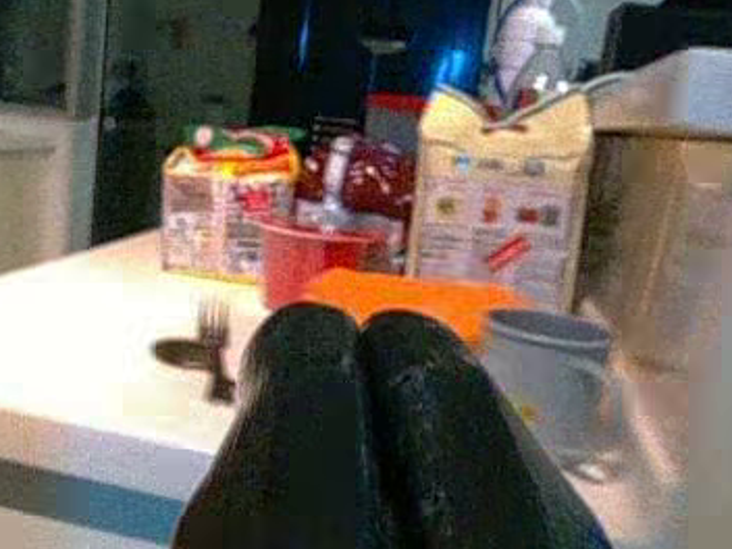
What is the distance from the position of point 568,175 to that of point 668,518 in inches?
15.33

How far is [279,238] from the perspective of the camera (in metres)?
0.788

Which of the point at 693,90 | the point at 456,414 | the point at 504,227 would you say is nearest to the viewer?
the point at 456,414

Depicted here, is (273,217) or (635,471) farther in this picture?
(273,217)

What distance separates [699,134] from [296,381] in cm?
39.6

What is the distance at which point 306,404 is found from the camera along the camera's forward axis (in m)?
0.074

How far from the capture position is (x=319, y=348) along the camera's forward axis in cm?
8.6

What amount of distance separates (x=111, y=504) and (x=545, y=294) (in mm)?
435

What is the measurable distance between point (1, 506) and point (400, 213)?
48.1 cm

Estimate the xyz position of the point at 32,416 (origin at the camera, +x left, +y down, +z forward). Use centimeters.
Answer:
(20.0, 8.5, 48.6)

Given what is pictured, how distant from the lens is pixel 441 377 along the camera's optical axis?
79mm

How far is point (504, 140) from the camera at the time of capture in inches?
30.50

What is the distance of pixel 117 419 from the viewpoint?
499 mm

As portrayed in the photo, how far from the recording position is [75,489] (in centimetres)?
49.5

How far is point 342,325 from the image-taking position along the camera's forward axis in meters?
0.093

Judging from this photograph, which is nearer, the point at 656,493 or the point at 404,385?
the point at 404,385

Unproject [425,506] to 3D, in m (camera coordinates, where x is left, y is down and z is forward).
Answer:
(-0.004, 0.018, 0.065)

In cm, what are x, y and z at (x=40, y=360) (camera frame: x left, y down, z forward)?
(23.2, 6.2, 58.0)

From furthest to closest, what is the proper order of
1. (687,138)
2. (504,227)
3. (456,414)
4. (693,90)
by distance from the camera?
(504,227), (687,138), (693,90), (456,414)

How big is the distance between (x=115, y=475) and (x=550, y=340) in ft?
0.865

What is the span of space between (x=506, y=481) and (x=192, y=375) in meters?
0.545

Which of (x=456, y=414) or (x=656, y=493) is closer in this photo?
(x=456, y=414)

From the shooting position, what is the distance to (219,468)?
0.069 m
